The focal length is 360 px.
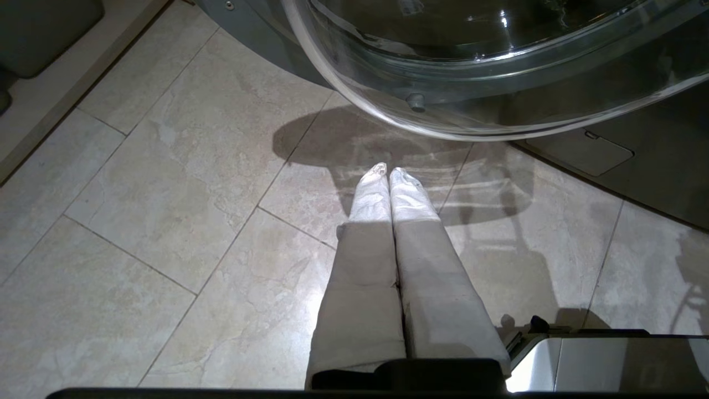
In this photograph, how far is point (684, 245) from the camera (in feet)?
2.434

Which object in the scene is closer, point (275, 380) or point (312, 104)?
point (275, 380)

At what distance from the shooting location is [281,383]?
650mm

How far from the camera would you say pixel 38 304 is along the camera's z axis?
0.686 metres

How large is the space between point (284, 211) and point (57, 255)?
46.1 centimetres

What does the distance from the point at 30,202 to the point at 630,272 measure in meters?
1.251

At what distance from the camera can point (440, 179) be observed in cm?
78.2

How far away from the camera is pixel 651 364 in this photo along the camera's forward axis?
1.422 ft

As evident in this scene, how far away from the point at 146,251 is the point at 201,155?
0.229 meters

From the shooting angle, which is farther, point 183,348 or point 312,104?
point 312,104

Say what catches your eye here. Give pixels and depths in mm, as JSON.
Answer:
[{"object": "floor tiles", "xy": [165, 221], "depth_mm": 739}]

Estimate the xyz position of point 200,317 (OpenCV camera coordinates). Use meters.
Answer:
(-0.296, 0.215, 0.682)

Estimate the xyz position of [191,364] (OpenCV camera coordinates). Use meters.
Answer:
(-0.303, 0.293, 0.656)

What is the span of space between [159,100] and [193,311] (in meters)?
0.492

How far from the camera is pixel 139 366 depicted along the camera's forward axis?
2.144 feet

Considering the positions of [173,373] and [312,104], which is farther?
[312,104]

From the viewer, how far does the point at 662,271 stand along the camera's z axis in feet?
2.376

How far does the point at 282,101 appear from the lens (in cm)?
83.4
